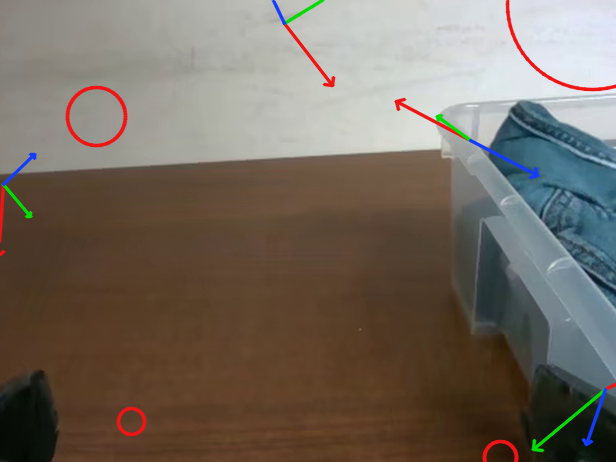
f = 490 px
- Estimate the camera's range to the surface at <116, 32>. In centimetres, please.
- 55.6 cm
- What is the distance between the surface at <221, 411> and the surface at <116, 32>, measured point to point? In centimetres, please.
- 46.1 cm
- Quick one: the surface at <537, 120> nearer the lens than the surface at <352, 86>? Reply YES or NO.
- YES
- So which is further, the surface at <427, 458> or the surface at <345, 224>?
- The surface at <345, 224>
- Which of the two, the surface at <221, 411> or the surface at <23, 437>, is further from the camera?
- The surface at <221, 411>
